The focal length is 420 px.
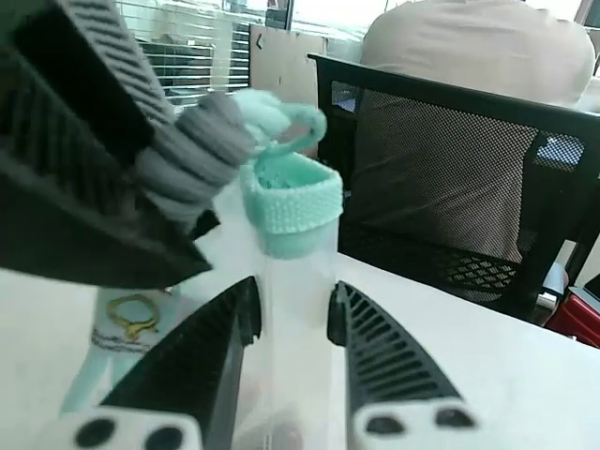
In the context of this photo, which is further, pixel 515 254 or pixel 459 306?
pixel 515 254

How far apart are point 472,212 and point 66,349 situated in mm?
657

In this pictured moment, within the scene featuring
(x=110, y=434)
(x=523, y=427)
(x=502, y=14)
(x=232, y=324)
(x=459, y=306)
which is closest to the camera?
(x=110, y=434)

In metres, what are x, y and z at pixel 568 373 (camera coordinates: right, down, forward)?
(0.257, 0.148, 0.421)

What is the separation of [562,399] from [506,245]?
0.41 meters

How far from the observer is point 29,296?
1.230 feet

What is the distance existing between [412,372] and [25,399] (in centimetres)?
30.1

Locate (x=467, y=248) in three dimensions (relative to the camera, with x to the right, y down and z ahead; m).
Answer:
(0.292, 0.044, 0.790)

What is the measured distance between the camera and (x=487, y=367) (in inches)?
16.06

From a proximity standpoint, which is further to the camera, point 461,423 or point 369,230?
point 369,230

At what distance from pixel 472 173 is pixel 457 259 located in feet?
0.56

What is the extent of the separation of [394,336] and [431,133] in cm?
69.3

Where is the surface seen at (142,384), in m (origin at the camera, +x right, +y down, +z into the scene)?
(-0.033, 0.032, 0.085)

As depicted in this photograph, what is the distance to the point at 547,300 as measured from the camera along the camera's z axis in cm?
77.3

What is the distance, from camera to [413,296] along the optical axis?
1.624ft

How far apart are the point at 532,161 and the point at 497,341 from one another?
0.35 m

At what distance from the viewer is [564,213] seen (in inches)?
26.59

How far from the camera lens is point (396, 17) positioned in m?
0.77

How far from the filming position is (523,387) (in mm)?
391

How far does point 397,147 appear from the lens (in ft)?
2.60

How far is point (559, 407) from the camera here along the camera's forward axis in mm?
376

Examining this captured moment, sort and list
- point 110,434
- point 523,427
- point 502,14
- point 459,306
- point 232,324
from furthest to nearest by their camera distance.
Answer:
point 502,14
point 459,306
point 523,427
point 232,324
point 110,434

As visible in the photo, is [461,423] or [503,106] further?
[503,106]
